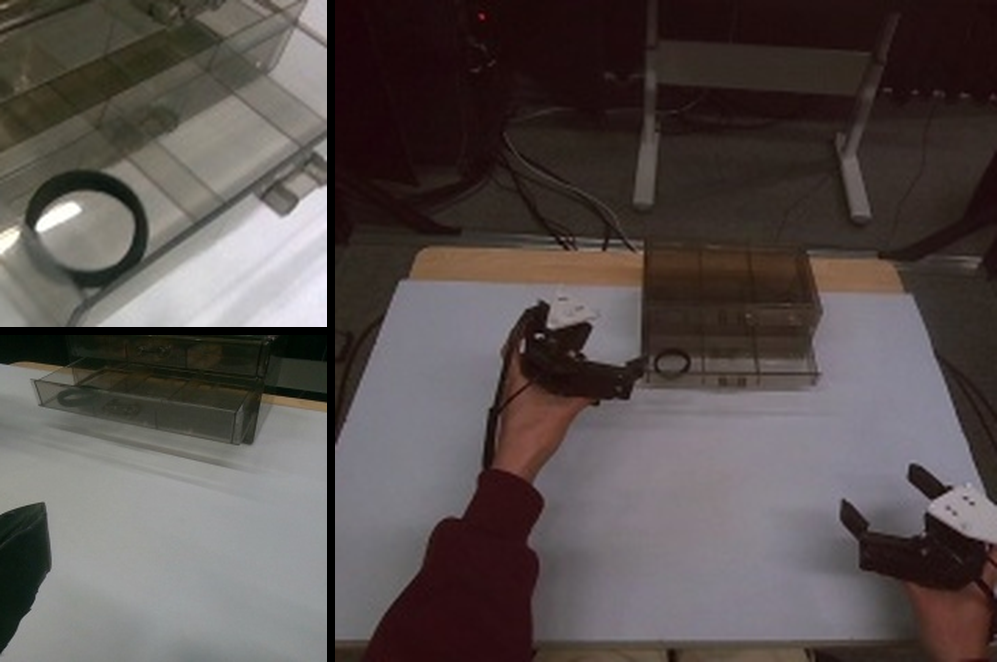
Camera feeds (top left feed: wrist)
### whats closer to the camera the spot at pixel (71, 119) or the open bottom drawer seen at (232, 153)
The spot at pixel (71, 119).

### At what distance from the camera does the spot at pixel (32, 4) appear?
About 190 mm.

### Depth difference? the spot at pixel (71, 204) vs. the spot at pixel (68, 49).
About 59 mm.

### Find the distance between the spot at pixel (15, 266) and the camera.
About 191 mm.

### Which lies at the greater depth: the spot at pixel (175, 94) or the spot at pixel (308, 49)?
The spot at pixel (308, 49).

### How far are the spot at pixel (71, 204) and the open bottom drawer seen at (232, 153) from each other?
About 92 mm.

